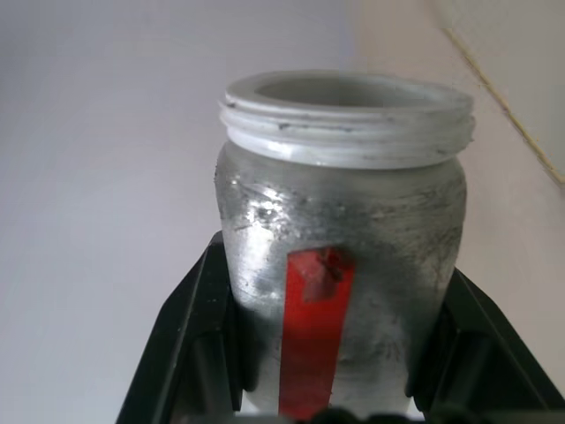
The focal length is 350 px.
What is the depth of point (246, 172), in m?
0.057
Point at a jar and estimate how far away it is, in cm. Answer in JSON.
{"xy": [340, 172], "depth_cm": 5.3}
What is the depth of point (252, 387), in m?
0.071
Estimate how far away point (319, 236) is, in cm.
5.4
